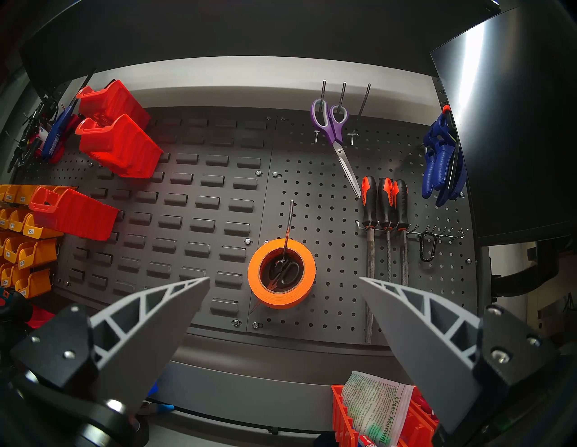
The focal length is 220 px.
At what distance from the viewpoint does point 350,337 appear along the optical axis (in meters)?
0.378

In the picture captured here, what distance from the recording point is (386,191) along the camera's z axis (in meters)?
0.424

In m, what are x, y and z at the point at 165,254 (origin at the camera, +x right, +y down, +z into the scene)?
(-0.243, 0.067, 0.431)

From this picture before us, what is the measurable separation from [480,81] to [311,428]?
1.999ft

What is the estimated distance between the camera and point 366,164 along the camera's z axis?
474mm

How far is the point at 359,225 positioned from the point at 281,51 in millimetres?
511

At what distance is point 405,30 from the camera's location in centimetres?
41.7

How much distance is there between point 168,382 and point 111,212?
36.1 centimetres

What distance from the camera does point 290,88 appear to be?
686mm

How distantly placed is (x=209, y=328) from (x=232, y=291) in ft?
0.265

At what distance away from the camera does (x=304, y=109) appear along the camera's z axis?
658 mm

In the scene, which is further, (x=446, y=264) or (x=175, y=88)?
(x=175, y=88)

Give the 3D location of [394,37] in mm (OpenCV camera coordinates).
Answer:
(266, -447, 445)

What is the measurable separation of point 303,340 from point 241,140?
17.45 inches

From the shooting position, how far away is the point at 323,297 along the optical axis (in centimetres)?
40.0

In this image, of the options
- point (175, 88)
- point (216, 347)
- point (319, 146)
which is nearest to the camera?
point (216, 347)

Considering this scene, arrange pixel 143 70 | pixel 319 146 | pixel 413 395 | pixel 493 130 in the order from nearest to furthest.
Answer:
pixel 493 130 < pixel 413 395 < pixel 319 146 < pixel 143 70

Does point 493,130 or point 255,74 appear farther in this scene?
point 255,74

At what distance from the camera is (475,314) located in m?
0.378

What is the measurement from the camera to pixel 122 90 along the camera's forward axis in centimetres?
40.6

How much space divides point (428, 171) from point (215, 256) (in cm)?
44.3

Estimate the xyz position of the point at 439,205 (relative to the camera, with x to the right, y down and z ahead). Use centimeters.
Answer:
(29.2, -3.0, 38.6)

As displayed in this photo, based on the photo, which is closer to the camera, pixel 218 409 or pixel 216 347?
pixel 218 409
